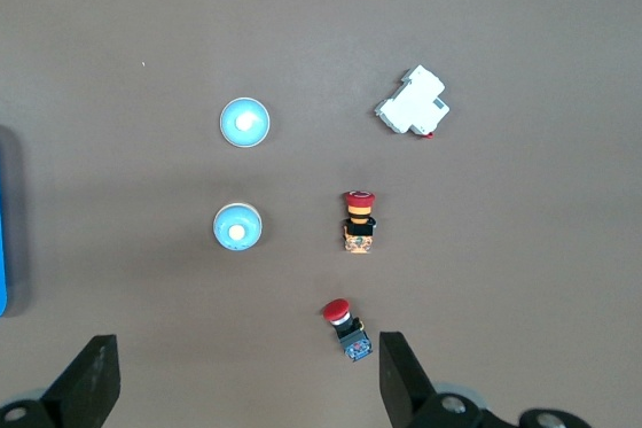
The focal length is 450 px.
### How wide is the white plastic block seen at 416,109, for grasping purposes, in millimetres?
82 millimetres.

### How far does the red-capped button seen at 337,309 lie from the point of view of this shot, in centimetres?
59.5 centimetres.

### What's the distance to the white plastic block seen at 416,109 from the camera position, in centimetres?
54.8 centimetres.

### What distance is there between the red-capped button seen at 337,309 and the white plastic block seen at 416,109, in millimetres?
280 millimetres.

